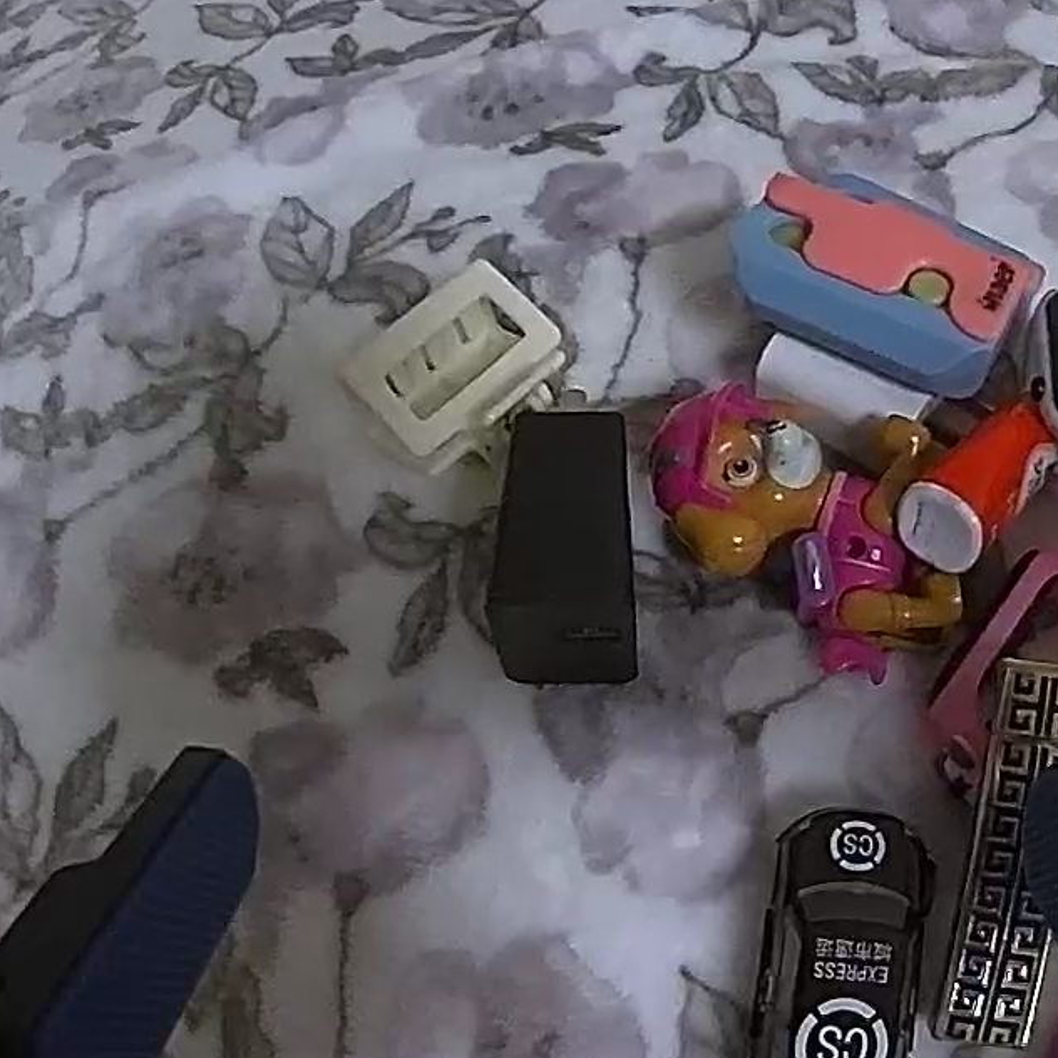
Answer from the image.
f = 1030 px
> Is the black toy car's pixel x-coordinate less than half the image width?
No.
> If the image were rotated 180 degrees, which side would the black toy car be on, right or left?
Left.
